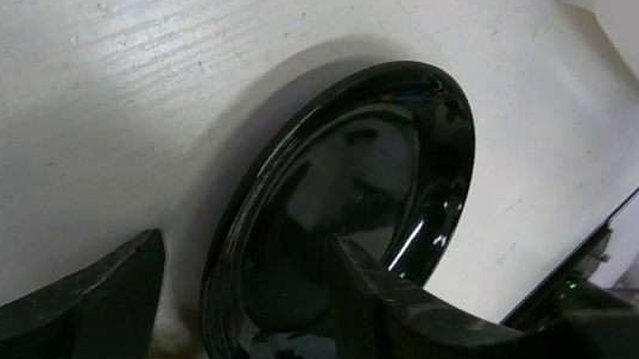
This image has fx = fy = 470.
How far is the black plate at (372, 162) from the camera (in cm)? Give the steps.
Physical size ≈ 14.1 cm
Edge pixels: (207, 352), (464, 95)
Size in the image = √((464 − 207)² + (352 − 95)²) = 363 px
Depth = focal length × physical size / size in the image = 470 × 14.1 / 363 = 18.3 cm
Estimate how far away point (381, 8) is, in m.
0.166
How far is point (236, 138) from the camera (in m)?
0.153
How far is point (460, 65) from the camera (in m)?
0.211
